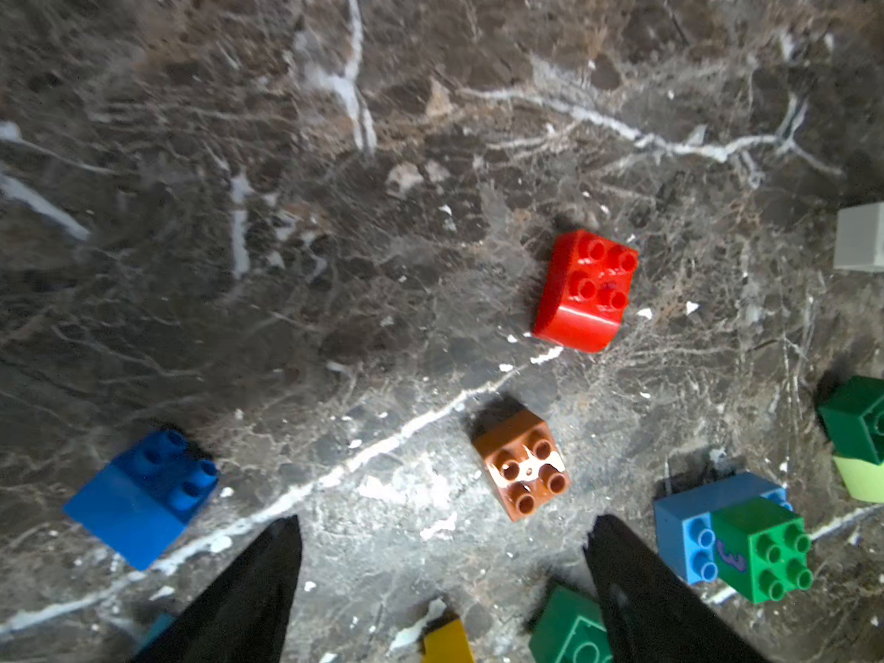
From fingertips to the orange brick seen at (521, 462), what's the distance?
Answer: 7.7 cm
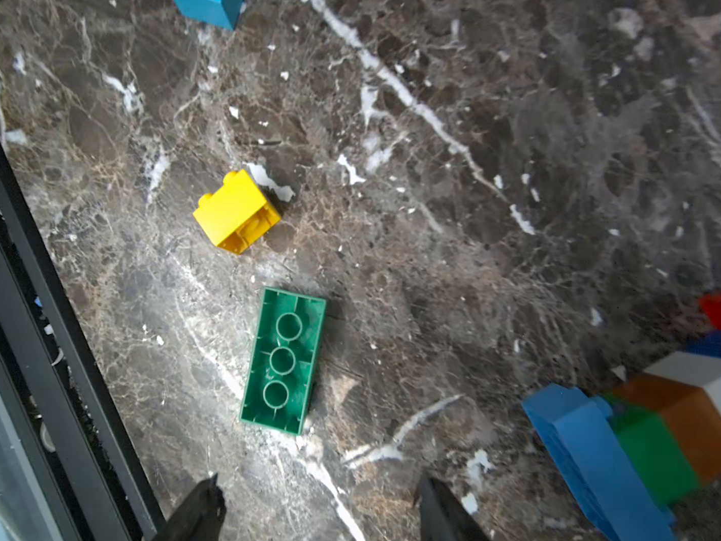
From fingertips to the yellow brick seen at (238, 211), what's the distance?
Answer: 11.5 cm
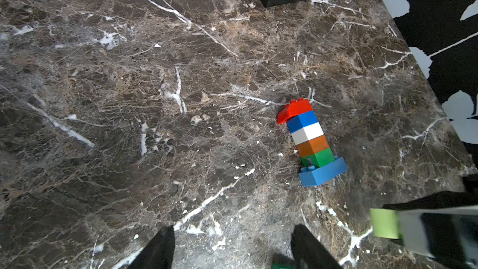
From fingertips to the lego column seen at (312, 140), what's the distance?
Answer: 21.5 cm
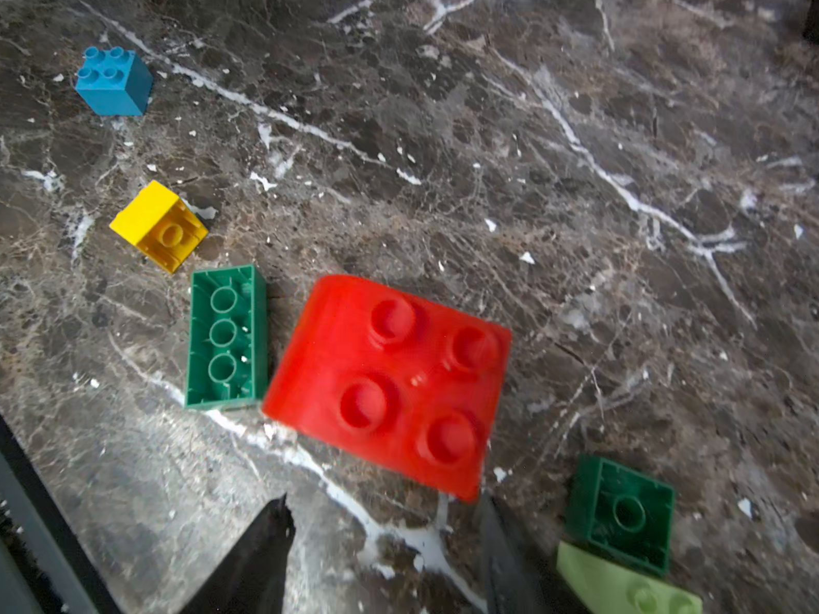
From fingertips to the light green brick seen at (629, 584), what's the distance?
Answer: 11.8 cm
